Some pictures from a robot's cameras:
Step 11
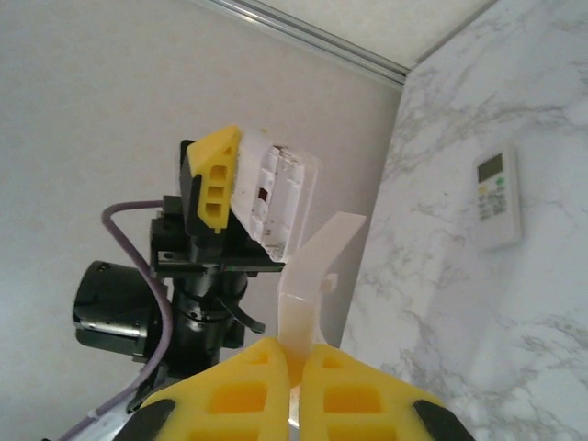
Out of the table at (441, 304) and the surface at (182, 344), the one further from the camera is the table at (441, 304).
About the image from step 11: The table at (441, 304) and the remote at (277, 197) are 386 mm apart.
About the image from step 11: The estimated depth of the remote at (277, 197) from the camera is 171 mm.
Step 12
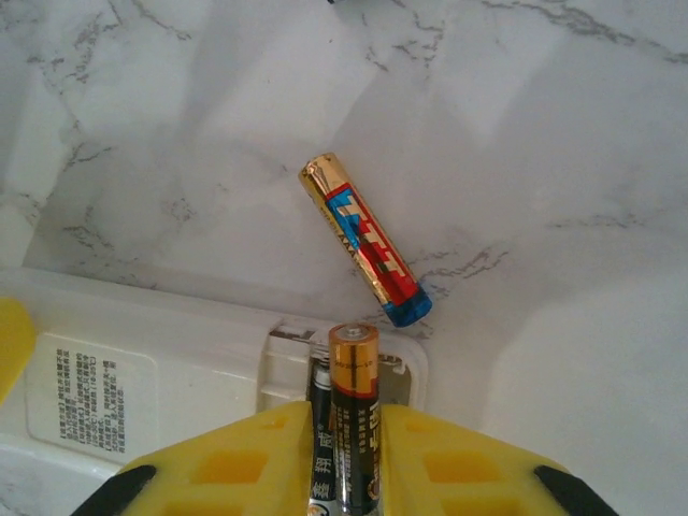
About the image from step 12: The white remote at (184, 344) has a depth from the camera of 99 mm.
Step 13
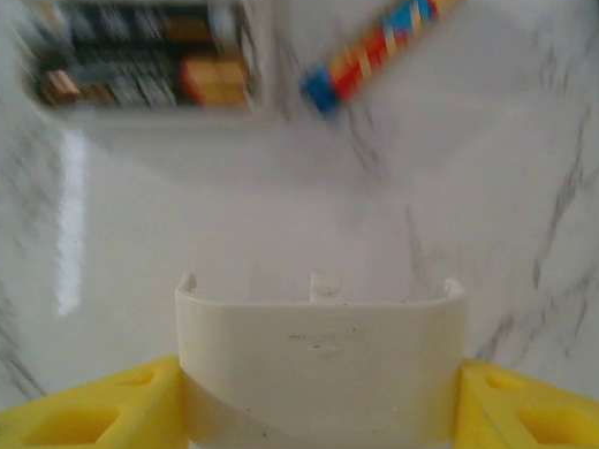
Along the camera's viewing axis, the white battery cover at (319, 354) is 81 mm out.
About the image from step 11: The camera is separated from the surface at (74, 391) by 647 mm.
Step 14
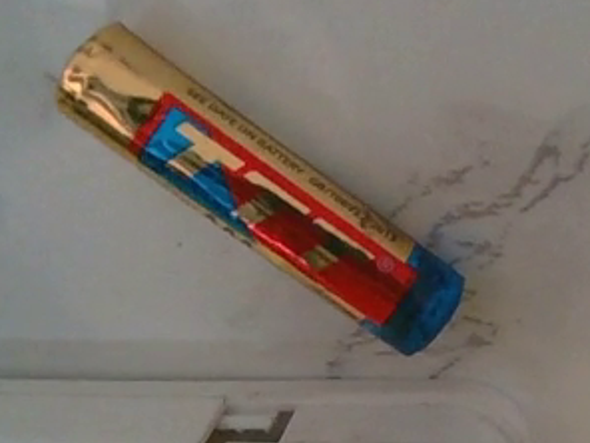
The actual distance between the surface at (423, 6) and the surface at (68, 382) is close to 70 mm.
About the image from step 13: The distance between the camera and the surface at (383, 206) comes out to 111 mm.
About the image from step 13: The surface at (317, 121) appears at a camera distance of 107 mm.
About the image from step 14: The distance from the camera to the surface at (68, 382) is 109 mm.
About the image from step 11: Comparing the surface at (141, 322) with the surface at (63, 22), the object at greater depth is the surface at (63, 22).
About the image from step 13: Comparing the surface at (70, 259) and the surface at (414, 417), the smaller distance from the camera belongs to the surface at (414, 417).
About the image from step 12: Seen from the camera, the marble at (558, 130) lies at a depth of 88 mm.
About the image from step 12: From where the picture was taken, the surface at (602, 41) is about 84 mm away.
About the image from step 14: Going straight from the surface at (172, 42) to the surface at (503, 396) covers 51 mm.
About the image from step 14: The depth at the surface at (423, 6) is 70 mm.
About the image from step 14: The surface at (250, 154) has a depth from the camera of 75 mm.
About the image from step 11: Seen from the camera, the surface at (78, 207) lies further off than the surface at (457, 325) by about 227 mm.
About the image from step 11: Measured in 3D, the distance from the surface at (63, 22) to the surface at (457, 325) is 845 mm.
